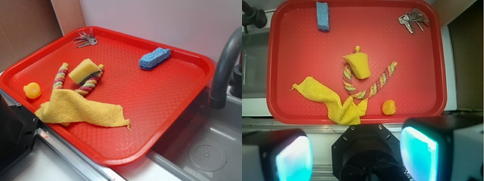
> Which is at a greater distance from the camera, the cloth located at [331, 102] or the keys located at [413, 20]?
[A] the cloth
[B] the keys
B
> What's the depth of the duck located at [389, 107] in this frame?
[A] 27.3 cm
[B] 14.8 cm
A
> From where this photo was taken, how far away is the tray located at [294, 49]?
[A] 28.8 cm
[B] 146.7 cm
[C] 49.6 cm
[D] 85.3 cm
A
